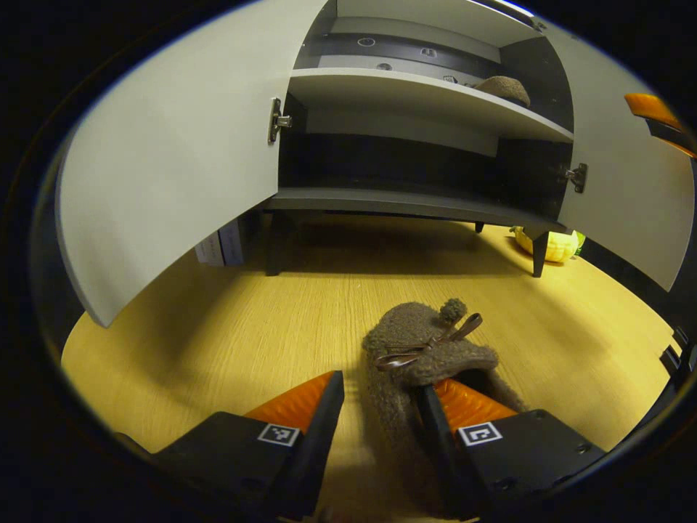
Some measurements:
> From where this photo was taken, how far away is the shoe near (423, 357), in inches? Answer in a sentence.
The depth is 4.9in.
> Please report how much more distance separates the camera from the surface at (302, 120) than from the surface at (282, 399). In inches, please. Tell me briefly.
Roughly 11.7in.
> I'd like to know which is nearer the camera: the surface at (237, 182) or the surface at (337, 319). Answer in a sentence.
It looks like the surface at (237, 182) is nearer.
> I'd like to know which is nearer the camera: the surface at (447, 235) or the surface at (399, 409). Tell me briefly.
The surface at (399, 409), it seems.
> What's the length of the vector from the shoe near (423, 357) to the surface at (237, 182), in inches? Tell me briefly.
Somewhere around 7.8in.
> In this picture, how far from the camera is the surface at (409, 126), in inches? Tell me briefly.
18.0in from the camera.
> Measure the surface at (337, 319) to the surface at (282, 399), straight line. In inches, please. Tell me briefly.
Straight line: 6.2in.
